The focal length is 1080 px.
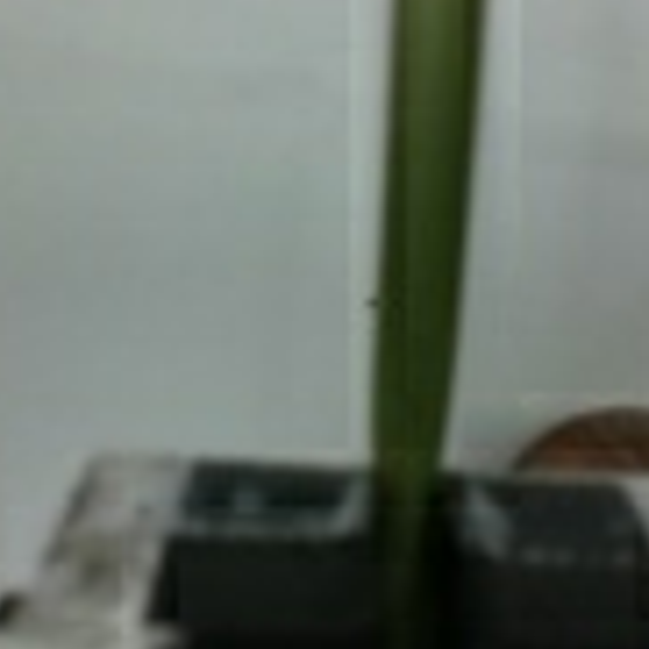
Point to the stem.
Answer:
(431, 295)

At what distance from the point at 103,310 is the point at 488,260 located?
0.118 meters

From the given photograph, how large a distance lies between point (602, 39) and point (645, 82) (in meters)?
0.018

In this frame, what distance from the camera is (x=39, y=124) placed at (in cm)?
32.0

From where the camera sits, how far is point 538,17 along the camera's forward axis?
0.317 m

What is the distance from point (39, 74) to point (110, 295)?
2.57 inches

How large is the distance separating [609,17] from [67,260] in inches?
6.82

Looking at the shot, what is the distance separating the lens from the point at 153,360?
1.100 ft

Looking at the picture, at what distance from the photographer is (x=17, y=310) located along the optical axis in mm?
331

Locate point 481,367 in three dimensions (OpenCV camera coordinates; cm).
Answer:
(4.9, 1.3, 33.8)

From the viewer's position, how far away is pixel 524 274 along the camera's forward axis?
332 millimetres

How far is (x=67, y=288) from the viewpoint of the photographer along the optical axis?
330 millimetres

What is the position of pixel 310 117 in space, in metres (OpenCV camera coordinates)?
(-0.004, -0.060, 0.321)

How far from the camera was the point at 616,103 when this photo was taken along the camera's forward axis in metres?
0.323

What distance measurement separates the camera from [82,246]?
0.327 m
